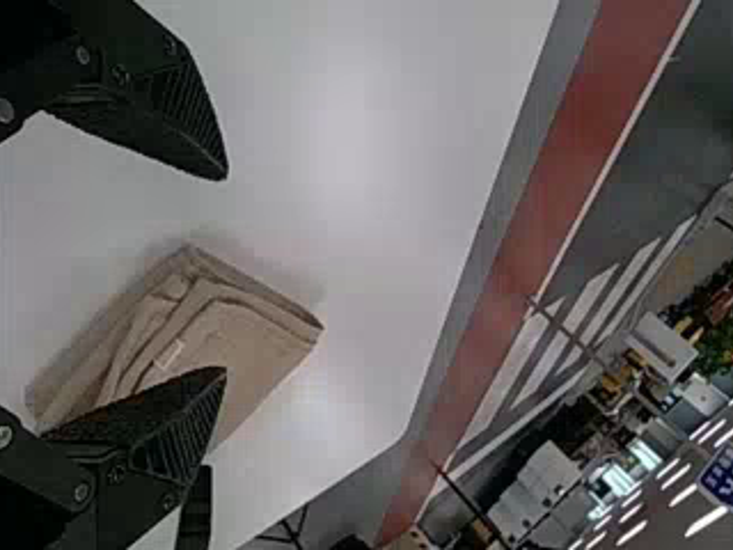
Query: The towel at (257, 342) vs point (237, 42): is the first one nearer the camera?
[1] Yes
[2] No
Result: 2
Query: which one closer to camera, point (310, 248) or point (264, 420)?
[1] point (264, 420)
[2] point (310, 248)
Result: 2
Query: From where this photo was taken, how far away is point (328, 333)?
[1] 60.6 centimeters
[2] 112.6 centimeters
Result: 1
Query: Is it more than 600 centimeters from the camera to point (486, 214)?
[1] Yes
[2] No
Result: 2
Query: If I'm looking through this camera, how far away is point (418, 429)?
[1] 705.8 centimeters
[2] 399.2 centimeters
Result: 2
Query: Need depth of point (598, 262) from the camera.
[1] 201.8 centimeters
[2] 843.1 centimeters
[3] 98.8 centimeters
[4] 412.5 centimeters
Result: 4
